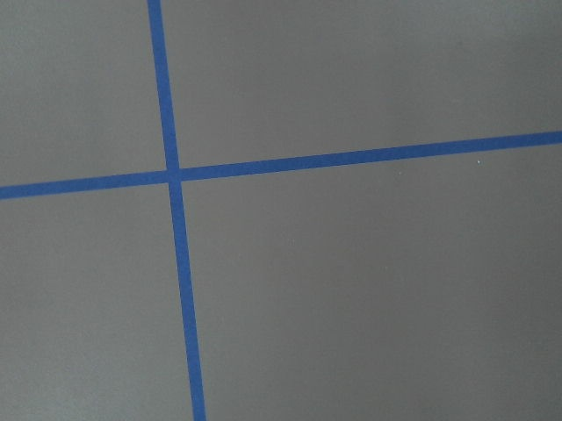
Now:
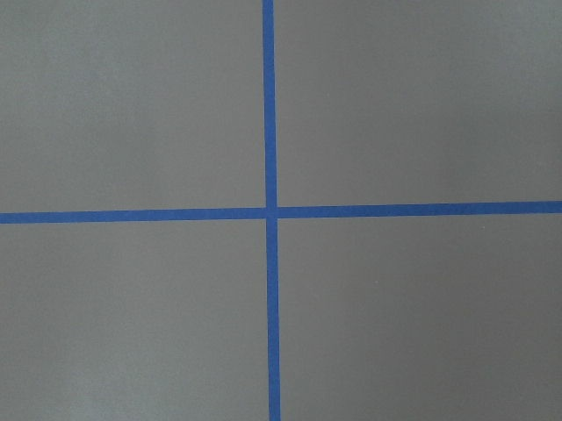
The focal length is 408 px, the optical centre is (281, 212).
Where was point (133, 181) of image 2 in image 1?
[9, 151]
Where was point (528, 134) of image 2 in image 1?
[439, 71]
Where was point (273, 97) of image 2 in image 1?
[163, 45]
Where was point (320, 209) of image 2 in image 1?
[228, 167]
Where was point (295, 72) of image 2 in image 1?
[186, 14]
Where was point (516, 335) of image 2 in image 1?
[439, 281]
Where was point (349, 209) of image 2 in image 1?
[259, 164]
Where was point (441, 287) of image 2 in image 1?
[360, 239]
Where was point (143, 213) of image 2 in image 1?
[26, 188]
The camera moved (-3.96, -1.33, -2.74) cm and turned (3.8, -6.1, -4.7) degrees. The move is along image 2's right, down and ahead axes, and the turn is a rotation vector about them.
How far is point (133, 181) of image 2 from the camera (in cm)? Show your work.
Match in image 1: (9, 151)
Lens distortion: small
Corrected for the turn = (9, 151) rotated by (-3.8, 6.1, 4.7) degrees = (74, 162)
Disparity in x = 74 - 133 = -59 px
Pixels from centre = 74 - 281 = -207 px
Depth = (focal length * move right - pixels from centre * move ahead) / disparity = (408 * (-3.96) - (-207) * (-2.74)) / (-59) = (-1615.68 - 567.18) / (-59) = -2182.86 / (-59) = 37.0 cm
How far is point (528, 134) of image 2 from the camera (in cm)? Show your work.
Match in image 1: (439, 71)
Lens distortion: small
Corrected for the turn = (439, 71) rotated by (-3.8, 6.1, 4.7) degrees = (498, 110)
Disparity in x = 498 - 528 = -30 px
Pixels from centre = 498 - 281 = 217 px
Depth = (focal length * move right - pixels from centre * move ahead) / disparity = (408 * (-3.96) - 217 * (-2.74)) / (-30) = (-1615.68 - (-594.58)) / (-30) = -1021.1 / (-30) = 34.0 cm
